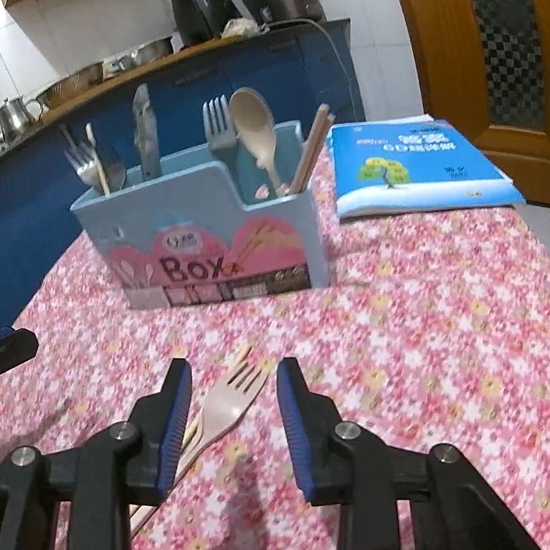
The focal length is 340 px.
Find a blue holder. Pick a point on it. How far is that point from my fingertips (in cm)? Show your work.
Where the fingertips would meet: pixel (234, 375), depth ≈ 12.9 cm
Blue holder: pixel (192, 236), depth ≈ 23.8 cm
Forward = object depth − fingertip depth = 23.8 − 12.9 = 10.9 cm
Right of the fingertips ≈ -2.9 cm
Down from the fingertips ≈ -6.9 cm
Total distance = √(forward² + right² + down²) = √(10.9² + (-2.9)² + (-6.9)²) = 13.2 cm
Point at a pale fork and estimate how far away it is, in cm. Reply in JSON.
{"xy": [226, 403], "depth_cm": 20.0}
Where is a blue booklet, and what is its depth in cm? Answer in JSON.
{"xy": [413, 166], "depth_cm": 32.5}
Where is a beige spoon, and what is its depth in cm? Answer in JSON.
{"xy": [251, 114], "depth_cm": 23.1}
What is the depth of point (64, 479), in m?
0.063
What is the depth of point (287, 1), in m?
0.974
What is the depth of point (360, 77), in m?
1.245
